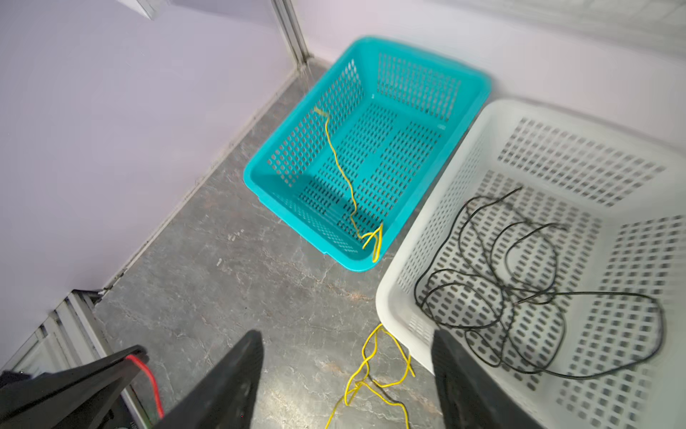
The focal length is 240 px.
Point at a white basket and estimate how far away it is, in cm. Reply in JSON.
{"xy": [601, 181], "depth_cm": 33.7}
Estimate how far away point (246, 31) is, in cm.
52.5
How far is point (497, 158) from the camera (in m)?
0.408
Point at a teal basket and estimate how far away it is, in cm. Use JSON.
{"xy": [401, 99], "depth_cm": 49.1}
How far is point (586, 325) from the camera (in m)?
0.305
